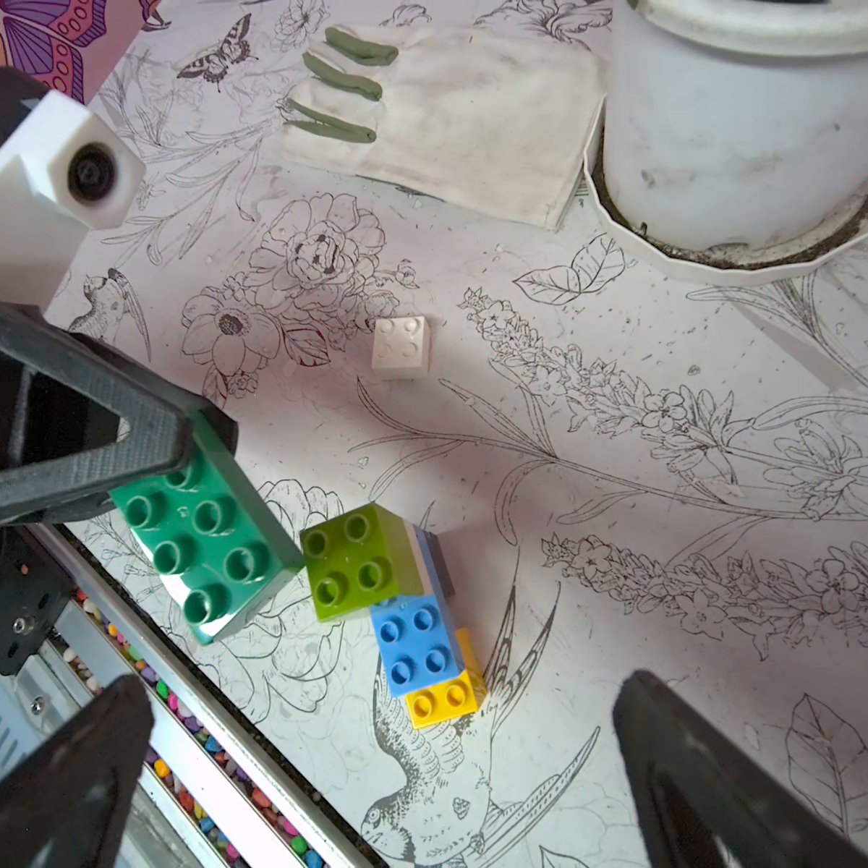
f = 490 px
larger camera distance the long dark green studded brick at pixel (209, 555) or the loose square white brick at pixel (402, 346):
the loose square white brick
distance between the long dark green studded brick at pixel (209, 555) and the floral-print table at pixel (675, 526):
22.7 centimeters
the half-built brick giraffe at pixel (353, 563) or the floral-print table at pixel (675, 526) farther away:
the floral-print table
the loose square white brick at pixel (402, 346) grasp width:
3.6 centimeters
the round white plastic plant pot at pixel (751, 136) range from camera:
20.1 centimeters
